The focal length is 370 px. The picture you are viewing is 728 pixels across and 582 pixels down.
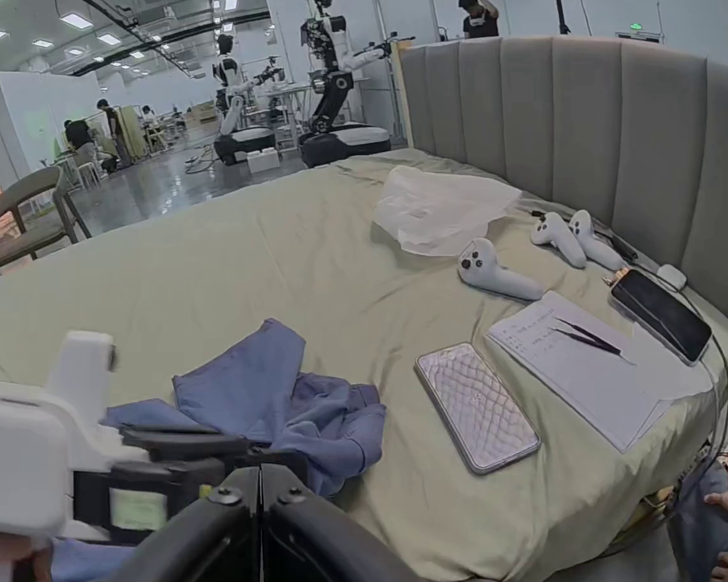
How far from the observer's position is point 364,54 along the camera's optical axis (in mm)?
2330

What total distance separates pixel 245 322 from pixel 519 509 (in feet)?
1.339

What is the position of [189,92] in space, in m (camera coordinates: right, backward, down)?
(-3.317, -6.217, -4.186)

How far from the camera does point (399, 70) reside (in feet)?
3.688

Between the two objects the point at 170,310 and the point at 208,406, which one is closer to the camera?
the point at 208,406

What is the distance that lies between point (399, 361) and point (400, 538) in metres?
0.201

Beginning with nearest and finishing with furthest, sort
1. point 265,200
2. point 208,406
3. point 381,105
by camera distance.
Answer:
point 208,406
point 265,200
point 381,105

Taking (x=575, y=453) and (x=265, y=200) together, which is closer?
(x=575, y=453)

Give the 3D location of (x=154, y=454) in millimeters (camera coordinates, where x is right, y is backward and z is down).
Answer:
(-92, -135, 75)

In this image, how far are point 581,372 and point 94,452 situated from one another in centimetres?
43.7

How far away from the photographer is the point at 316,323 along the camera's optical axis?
1.578 feet

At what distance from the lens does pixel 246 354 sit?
0.425 metres

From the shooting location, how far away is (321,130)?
2702 millimetres

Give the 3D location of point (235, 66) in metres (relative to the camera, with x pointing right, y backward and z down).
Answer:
(-1.264, -3.414, -2.537)

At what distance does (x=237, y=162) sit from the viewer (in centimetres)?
391.8

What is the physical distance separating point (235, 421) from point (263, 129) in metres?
4.159

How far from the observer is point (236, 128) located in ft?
12.865

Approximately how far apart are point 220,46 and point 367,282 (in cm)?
428.3

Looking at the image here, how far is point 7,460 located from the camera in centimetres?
7.8

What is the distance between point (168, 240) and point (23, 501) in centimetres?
84.2

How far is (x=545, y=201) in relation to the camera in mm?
720

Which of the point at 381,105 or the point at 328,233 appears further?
the point at 381,105

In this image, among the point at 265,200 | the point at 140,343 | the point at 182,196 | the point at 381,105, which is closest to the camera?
the point at 140,343
